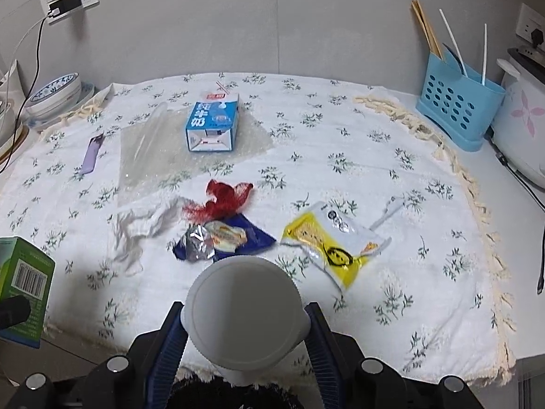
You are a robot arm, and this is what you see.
If the white tissue must end up exactly halfway across the photo, which way does it travel, right or left?

Right.

Suppose the white tissue and the yellow packet at 335,246 swapped spots. In the image, which side of the yellow packet at 335,246 would the white tissue then be on: left or right?

Right.

Loading items starting from the right side of the image, is the yellow packet at 335,246 loaded after or before the white plastic bottle at 246,313?

Before.

Pulled directly away from the camera, would the white plastic bottle at 246,313 lead the way ahead of the white tissue?

No.

If the camera moved only as far as the white tissue is away, would it still fall short of the white plastic bottle at 246,313?

No.

